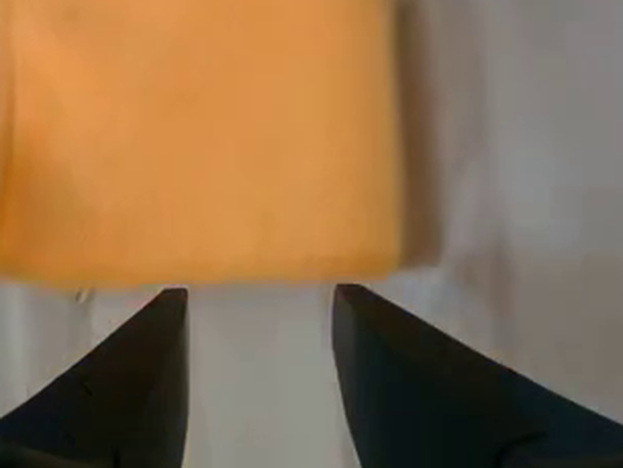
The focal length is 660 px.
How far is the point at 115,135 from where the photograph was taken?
0.185 meters

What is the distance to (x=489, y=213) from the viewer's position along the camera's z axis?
6.07 inches

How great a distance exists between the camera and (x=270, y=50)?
0.173m

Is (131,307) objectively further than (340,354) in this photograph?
Yes

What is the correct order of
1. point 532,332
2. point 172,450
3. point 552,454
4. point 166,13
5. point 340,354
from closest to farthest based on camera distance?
1. point 552,454
2. point 172,450
3. point 340,354
4. point 532,332
5. point 166,13

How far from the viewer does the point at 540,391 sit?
7.4 centimetres

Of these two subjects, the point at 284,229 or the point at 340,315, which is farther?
the point at 284,229

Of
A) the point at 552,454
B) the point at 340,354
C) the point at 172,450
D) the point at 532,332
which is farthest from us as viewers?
the point at 532,332

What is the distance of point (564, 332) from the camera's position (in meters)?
0.149

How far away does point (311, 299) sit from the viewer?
0.176 metres

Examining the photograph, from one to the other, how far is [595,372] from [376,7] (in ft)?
0.306

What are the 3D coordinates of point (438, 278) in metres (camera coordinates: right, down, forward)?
(0.028, 0.010, 0.160)

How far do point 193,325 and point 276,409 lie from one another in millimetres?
35

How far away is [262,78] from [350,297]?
88 millimetres

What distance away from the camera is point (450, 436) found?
0.071 m

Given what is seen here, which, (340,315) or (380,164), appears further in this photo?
(380,164)

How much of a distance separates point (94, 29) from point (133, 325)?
0.146 meters

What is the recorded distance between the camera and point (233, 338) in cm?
18.7

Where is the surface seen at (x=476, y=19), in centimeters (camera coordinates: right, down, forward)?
(3.6, -4.8, 15.4)

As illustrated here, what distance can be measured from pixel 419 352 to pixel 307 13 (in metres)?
0.112

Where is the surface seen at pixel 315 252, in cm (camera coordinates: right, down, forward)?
(0.0, 0.4, 16.6)

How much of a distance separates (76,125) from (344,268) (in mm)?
94

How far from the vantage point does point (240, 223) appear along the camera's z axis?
0.555ft
